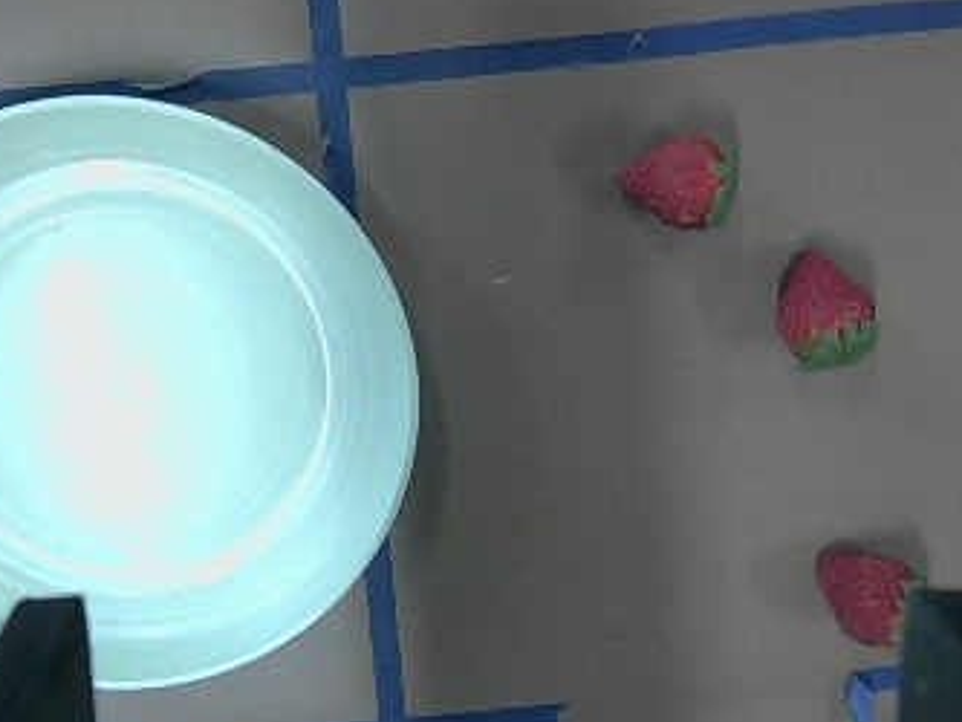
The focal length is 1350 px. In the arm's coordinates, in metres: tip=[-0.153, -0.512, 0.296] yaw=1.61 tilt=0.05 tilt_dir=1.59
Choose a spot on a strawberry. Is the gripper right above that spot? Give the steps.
Strawberry: at (683, 177)
Going straight down, the gripper lands at: (404, 234)
Gap right in the image ≈ 0.086 m
Gap up in the image ≈ 0.021 m
Image right, in the arm's axes = (cos(yaw), sin(yaw)) = (cos(1.61), sin(1.61)) = (-0.039, 0.999)
Image up, in the arm's axes = (-sin(yaw), cos(yaw)) = (-0.999, -0.039)
Move = gap right × image right + gap up × image up = 0.086 × (-0.039, 0.999) + 0.021 × (-0.999, -0.039) = (-0.024, 0.085) m
Target = tip + move = (-0.153, -0.512) + (-0.024, 0.085) = (-0.177, -0.427) m
Length of the move = √((-0.024)² + 0.085²) = 0.088 m
Lined up (within 0.02 m)? 0.088 ≥ 0.02, so no
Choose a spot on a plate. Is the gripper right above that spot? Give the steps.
Plate: at (105, 365)
Going straight down, the gripper lands at: (404, 234)
Gap right in the image ≈ -0.102 m
Gap up in the image ≈ -0.040 m
Image right, in the arm's axes = (cos(yaw), sin(yaw)) = (cos(1.61), sin(1.61)) = (-0.039, 0.999)
Image up, in the arm's axes = (-sin(yaw), cos(yaw)) = (-0.999, -0.039)
Move = gap right × image right + gap up × image up = -0.102 × (-0.039, 0.999) + (-0.040) × (-0.999, -0.039) = (0.044, -0.100) m
Target = tip + move = (-0.153, -0.512) + (0.044, -0.100) = (-0.109, -0.612) m
Length of the move = √(0.044² + (-0.100)²) = 0.109 m
Lined up (within 0.02 m)? 0.109 ≥ 0.02, so no
